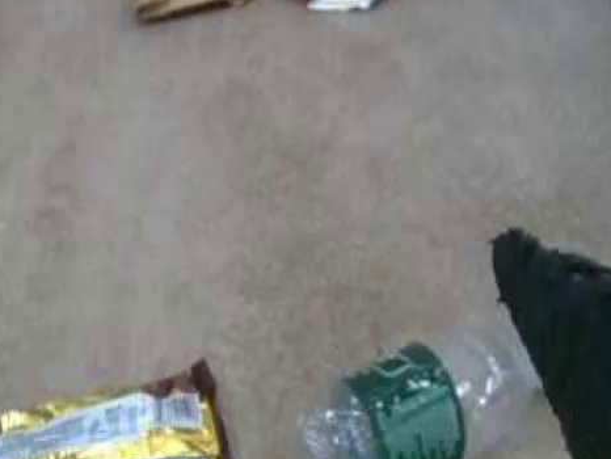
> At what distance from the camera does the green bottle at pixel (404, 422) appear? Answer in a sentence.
From the lens, the green bottle at pixel (404, 422) is about 14.2in away.
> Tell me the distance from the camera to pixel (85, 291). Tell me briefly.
Judging by eye, pixel (85, 291) is 19.9in from the camera.
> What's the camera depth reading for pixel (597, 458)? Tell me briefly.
Pixel (597, 458) sits 4.2in from the camera.
